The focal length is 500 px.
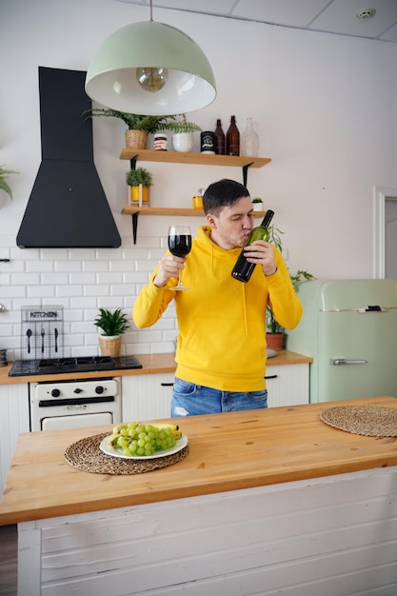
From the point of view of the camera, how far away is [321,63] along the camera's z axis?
4047 millimetres

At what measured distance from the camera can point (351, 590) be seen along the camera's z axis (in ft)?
5.41

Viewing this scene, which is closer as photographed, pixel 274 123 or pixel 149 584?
pixel 149 584

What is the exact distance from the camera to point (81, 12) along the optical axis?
3.46 meters

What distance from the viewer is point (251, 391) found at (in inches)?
79.4

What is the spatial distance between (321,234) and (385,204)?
0.73 m

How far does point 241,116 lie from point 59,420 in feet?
8.37

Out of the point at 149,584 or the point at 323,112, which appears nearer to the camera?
the point at 149,584

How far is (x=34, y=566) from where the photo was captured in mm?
1134

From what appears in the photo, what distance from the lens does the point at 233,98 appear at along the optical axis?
3.81 metres

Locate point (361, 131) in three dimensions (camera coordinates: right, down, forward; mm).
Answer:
(1349, -1377, 4180)

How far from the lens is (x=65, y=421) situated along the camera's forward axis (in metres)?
2.85

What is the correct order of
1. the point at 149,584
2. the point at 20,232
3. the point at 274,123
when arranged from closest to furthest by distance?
the point at 149,584 < the point at 20,232 < the point at 274,123

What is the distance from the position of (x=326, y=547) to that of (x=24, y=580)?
93cm

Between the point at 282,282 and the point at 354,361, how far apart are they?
168 cm

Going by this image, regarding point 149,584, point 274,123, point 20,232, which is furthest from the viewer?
point 274,123

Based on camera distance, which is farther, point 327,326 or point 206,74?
point 327,326

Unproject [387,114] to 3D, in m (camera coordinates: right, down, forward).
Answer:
(1.59, -1.55, 4.26)

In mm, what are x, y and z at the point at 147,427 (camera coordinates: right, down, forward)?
(-143, 359, 1403)

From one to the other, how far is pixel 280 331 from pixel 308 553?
2288mm

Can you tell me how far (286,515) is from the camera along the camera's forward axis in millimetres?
1521

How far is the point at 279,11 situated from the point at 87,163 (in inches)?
72.9

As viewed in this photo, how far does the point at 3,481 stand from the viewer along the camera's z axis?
9.45 ft
